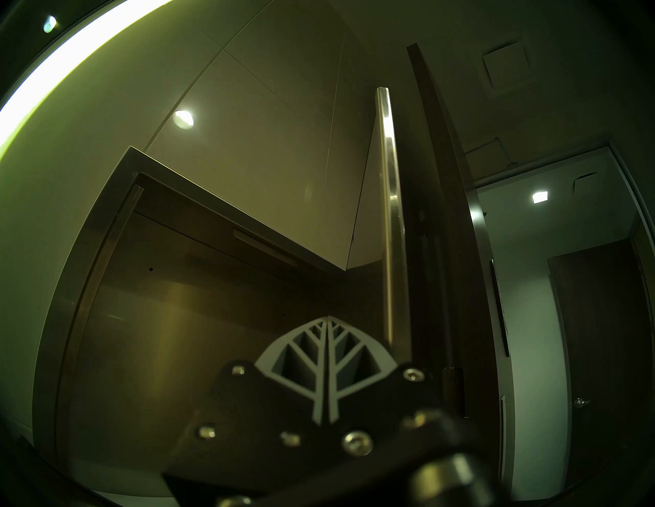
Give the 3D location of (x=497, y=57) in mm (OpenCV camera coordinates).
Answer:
(873, -1014, 1023)

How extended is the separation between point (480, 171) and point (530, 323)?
5.745 ft

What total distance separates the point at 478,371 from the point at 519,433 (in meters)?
2.517

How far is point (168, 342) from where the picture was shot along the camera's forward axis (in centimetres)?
31.8

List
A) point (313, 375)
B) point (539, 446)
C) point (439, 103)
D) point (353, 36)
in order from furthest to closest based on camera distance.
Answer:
point (539, 446) → point (353, 36) → point (439, 103) → point (313, 375)

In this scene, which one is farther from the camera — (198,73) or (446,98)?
(446,98)

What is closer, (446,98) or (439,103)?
(439,103)

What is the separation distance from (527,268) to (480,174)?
1621mm

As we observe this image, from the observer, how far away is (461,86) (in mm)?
1226

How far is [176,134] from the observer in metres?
0.301

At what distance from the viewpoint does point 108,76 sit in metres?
0.232

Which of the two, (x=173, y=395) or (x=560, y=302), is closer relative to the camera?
(x=173, y=395)

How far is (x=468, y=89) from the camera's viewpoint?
4.040ft

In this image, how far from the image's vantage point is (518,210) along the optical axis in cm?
203.0

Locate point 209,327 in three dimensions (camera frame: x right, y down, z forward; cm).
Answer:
(-18.0, 11.2, 36.7)

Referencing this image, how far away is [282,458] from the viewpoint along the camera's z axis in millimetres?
52

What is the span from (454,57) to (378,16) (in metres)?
0.445

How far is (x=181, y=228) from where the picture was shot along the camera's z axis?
35.0cm

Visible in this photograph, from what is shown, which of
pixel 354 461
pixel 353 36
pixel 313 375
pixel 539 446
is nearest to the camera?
pixel 354 461

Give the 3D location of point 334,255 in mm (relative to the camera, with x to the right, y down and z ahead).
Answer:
(16, 2, 512)

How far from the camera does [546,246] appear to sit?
227.1 centimetres

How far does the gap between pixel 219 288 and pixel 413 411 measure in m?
0.386

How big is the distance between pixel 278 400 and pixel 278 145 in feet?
1.523
